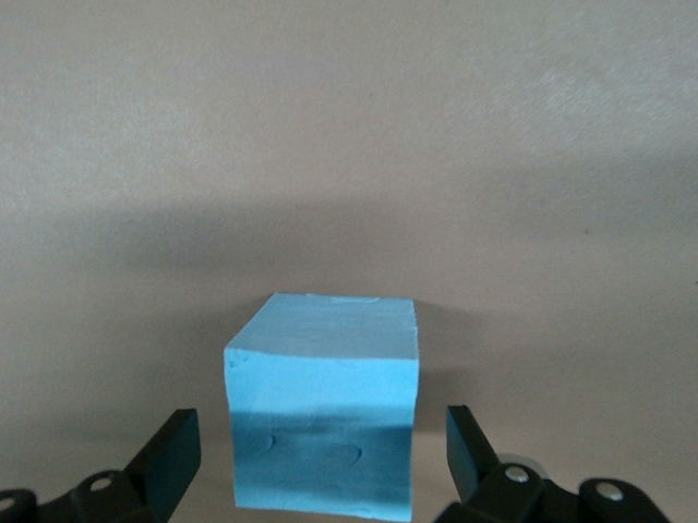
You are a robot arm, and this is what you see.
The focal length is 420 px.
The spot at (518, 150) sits 162 mm from the camera.
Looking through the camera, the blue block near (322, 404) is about 127 mm away.
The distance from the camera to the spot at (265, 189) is 177 mm.
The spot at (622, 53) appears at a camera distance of 151 mm.
